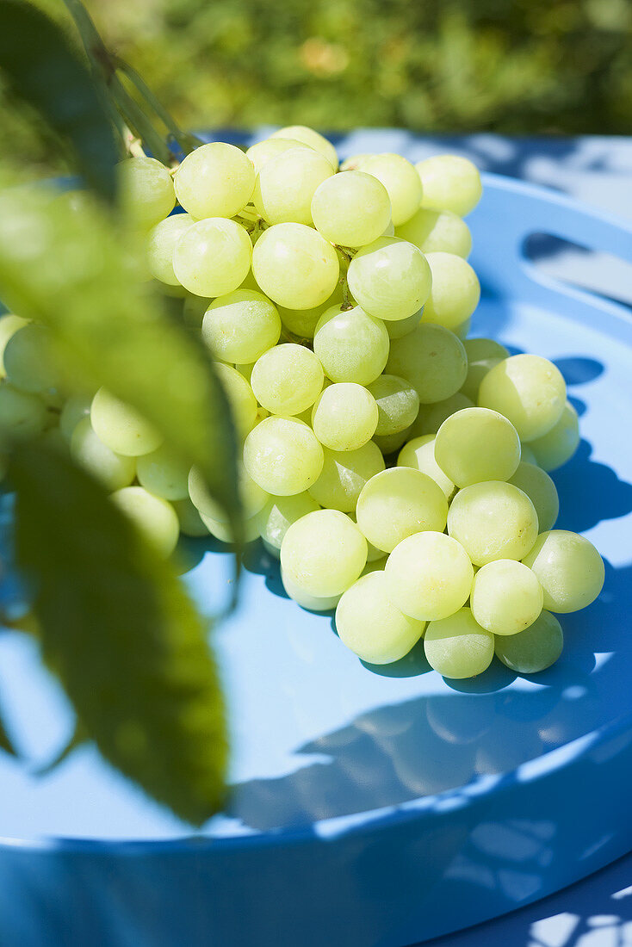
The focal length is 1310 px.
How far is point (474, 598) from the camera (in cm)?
31.6
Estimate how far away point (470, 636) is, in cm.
31.4
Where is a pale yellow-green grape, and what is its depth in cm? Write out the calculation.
Position in the image: (374, 622)
Edges: (350, 586), (399, 659)
Size in the image = √((399 − 350)² + (659 − 586)²) = 88 px
Actual size ≈ 2.1 cm
Distance from the camera = focal length × actual size ÷ size in the image = 1310 × 2.1 ÷ 88 = 31.3 cm
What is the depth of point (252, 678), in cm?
32.1
